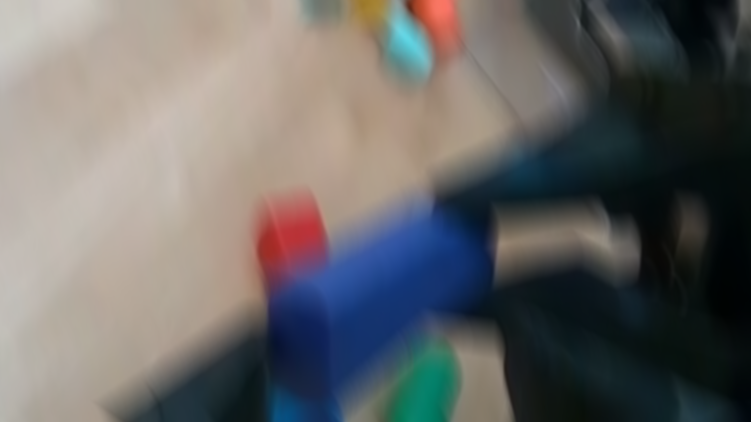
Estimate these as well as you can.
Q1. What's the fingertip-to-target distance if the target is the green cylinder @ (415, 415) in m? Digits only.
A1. 0.192

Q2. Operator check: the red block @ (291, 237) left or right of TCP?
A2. left

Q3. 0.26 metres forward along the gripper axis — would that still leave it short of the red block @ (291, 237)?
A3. No.

